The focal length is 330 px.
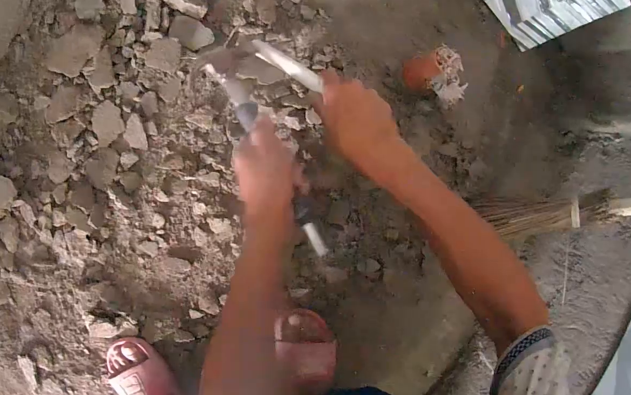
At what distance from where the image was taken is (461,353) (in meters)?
0.336

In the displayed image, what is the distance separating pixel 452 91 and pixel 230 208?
366mm

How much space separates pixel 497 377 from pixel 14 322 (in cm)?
71.6

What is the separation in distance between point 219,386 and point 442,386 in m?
0.246

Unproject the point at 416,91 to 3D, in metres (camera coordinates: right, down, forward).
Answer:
(0.171, -0.173, 0.515)

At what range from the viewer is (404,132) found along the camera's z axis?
20.80 inches

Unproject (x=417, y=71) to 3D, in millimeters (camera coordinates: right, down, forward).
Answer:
(173, -204, 501)

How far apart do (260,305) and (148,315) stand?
0.241 metres

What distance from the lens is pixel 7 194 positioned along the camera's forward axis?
1.082 ft

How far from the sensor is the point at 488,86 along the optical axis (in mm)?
559

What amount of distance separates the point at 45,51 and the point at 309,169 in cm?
45.7

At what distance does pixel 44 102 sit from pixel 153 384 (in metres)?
0.475

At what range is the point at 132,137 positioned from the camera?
405mm

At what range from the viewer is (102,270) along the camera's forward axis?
1.355 ft

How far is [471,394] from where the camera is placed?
319 mm

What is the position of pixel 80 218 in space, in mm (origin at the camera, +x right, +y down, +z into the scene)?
(-324, 27, 378)

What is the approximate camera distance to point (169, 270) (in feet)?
1.475

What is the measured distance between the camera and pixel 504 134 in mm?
566
